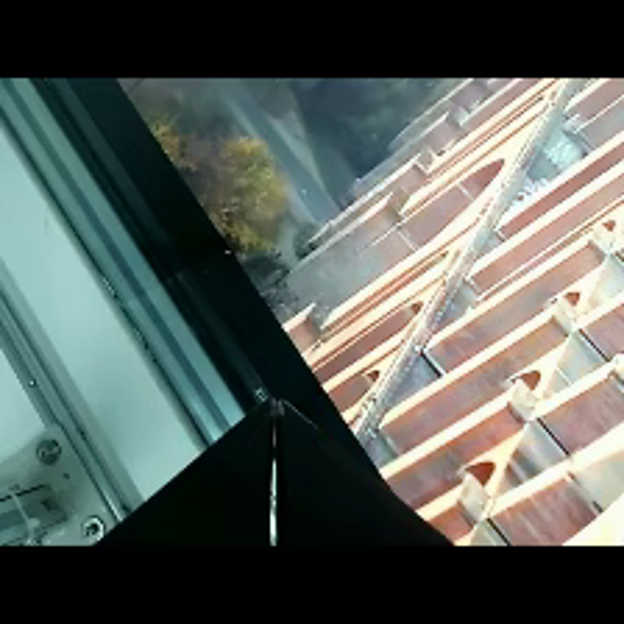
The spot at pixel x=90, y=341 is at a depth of 54.1 cm.
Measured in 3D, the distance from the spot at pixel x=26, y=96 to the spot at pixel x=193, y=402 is 31.2 cm.
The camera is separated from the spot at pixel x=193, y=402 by 50.9 cm.
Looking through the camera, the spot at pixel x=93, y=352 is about 54.0 cm away.
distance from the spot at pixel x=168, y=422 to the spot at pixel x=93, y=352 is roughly 9.2 cm
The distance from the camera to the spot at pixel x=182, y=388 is 51.7 cm.
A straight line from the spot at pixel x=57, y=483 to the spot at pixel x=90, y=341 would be 12.2 cm long.
